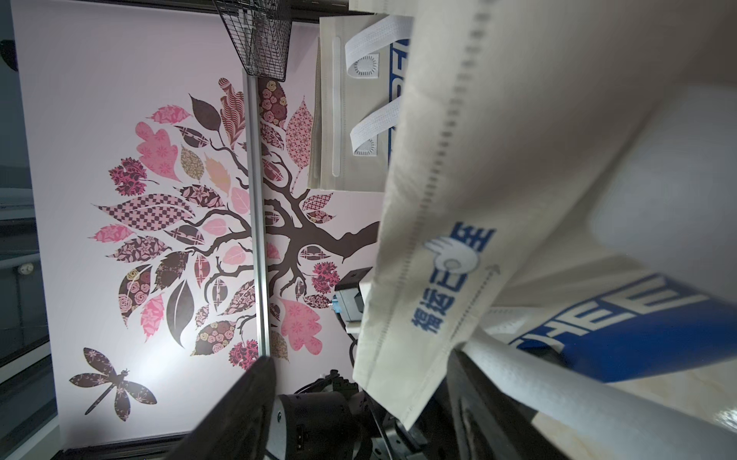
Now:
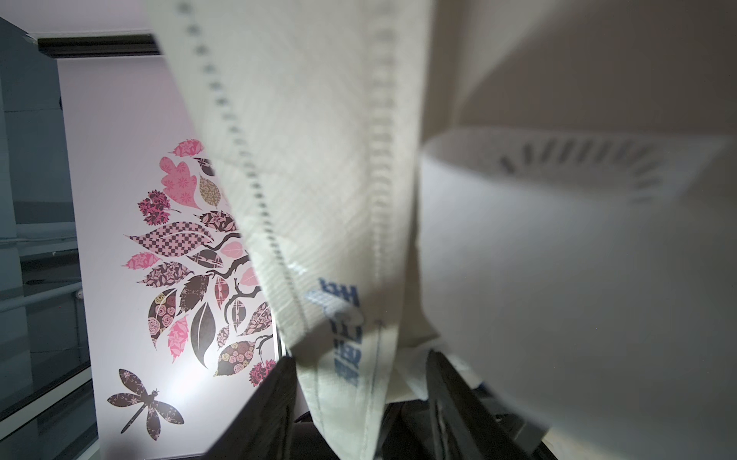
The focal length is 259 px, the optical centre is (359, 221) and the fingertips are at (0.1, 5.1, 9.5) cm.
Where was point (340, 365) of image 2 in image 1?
[422, 314]
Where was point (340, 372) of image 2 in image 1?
[418, 321]
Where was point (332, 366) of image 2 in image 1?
[410, 316]
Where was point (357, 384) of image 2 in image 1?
[436, 330]
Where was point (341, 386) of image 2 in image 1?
[413, 335]
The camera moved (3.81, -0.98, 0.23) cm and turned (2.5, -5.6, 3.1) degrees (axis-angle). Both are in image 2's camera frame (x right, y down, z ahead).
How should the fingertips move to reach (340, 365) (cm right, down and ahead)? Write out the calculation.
Match in image 1: (422, 314)
Lens distortion: small
Without the rotation = (422, 314) rotated by (-2.5, 5.6, -3.1) degrees = (456, 326)
Disparity in x = 456 − 340 = 116 px
Pixels from centre = 456 − 359 = 97 px
Depth = (focal length × move right − pixels from centre × move ahead) / disparity = (259 × 3.81 − 97 × 0.23) / 116 = (986.79 − 22.31) / 116 = 964.48 / 116 = 8.3 cm
Right of the camera ≈ -0.6 cm
Down from the camera ≈ 4.3 cm
Offset = (right, down, depth) − fingertips = (-0.6, 4.3, 8.3) − (0.1, 5.1, 9.5) = (-0.7, -0.8, -1.2) cm
Is that point where the fingertips would close? maybe
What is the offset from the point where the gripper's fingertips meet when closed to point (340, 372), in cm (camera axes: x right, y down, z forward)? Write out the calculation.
Match in image 1: (418, 321)
Lens distortion: small
Without the rotation = (418, 321) rotated by (-2.5, 5.6, -3.1) degrees = (453, 333)
Disparity in x = 453 − 340 = 113 px
Pixels from centre = 453 − 359 = 94 px
Depth = (focal length × move right − pixels from centre × move ahead) / disparity = (259 × 3.81 − 94 × 0.23) / 113 = (986.79 − 21.62) / 113 = 965.17 / 113 = 8.5 cm
Right of the camera ≈ -0.6 cm
Down from the camera ≈ 4.7 cm
Offset = (right, down, depth) − fingertips = (-0.6, 4.7, 8.5) − (0.1, 5.1, 9.5) = (-0.7, -0.4, -1.0) cm
Is that point where the fingertips would close? yes
